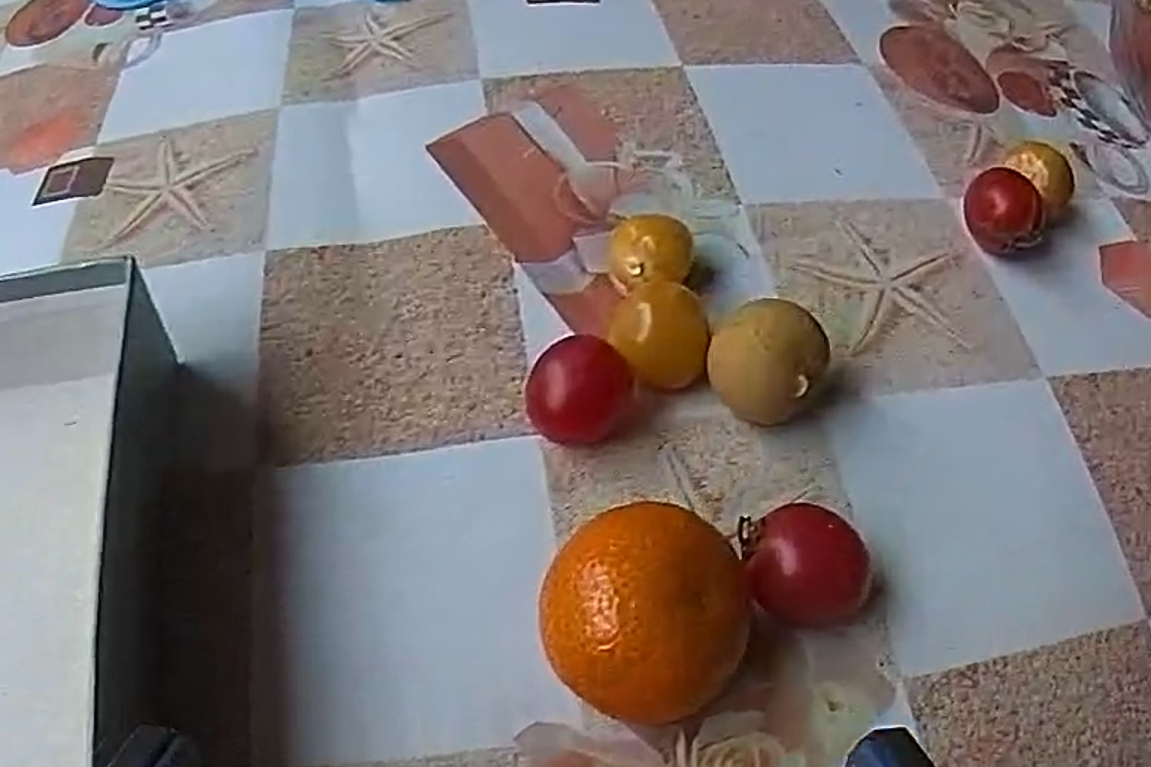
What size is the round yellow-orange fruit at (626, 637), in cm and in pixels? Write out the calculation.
Real size ≈ 3.6 cm
Endpoints: (580, 699), (710, 526)
Size in the image = sqrt((710 - 580)^2 + (699 - 526)^2) = 216 px
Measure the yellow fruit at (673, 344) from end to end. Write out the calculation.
Real size ≈ 2.4 cm
Endpoints: (629, 291), (700, 377)
Size in the image = sqrt((700 - 629)^2 + (377 - 291)^2) = 112 px
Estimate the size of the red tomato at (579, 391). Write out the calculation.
Real size ≈ 2.2 cm
Endpoints: (579, 335), (579, 443)
Size in the image = 443 - 335 = 108 px
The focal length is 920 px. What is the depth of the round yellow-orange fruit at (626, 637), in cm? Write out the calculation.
Distance from the camera = focal length * real size / size in the image = 920 * 3.6 / 216 = 15.3 cm
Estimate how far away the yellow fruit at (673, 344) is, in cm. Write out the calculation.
Distance from the camera = focal length * real size / size in the image = 920 * 2.4 / 112 = 19.7 cm
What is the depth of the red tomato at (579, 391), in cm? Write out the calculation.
Distance from the camera = focal length * real size / size in the image = 920 * 2.2 / 108 = 18.7 cm
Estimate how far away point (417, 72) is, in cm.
26.8
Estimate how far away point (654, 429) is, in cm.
19.9
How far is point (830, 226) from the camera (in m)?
0.230
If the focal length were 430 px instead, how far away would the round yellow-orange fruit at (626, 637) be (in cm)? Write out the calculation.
Distance from the camera = focal length * real size / size in the image = 430 * 3.6 / 216 = 7.2 cm
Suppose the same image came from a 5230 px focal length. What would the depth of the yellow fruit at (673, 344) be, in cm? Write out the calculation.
Distance from the camera = focal length * real size / size in the image = 5230 * 2.4 / 112 = 112.1 cm
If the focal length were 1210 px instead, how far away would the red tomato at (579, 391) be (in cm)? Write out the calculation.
Distance from the camera = focal length * real size / size in the image = 1210 * 2.2 / 108 = 24.6 cm
